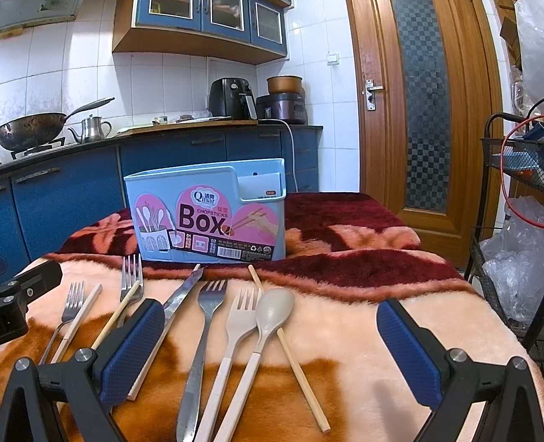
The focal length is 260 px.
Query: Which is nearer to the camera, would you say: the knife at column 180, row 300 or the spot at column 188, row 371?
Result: The spot at column 188, row 371, by the look of it.
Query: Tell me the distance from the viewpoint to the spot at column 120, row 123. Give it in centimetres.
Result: I'd say 109.2 centimetres.
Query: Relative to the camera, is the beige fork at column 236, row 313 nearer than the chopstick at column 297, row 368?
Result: No
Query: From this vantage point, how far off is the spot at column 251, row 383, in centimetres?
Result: 12.7 centimetres or so.
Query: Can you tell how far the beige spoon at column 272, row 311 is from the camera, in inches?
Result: Roughly 7.3 inches from the viewpoint.
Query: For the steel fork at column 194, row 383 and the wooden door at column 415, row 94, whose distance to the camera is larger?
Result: The wooden door is further away.
